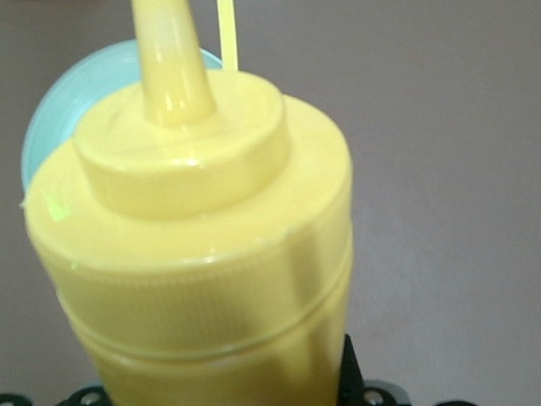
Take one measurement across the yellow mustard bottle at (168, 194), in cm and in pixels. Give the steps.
Physical span ≈ 5.4 cm
Edges: (26, 194), (351, 194)
Span in pixels = 351 - 26 = 325 px
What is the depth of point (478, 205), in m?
0.36
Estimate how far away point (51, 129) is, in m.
0.39
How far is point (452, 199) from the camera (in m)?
0.36
